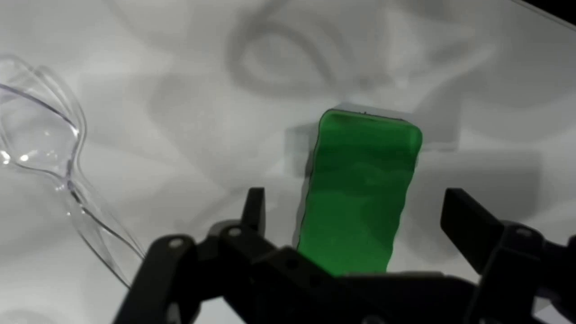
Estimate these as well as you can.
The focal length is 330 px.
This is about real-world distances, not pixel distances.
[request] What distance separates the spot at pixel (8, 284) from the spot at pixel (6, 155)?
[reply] Around 10.0 centimeters.
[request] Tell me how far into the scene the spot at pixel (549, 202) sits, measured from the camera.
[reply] Around 20.0 centimeters.
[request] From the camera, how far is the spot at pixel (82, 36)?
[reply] Around 19.0 centimeters.
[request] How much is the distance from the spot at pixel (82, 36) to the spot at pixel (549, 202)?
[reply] Around 29.3 centimeters.
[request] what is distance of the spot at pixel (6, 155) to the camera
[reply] Around 21.1 centimeters.
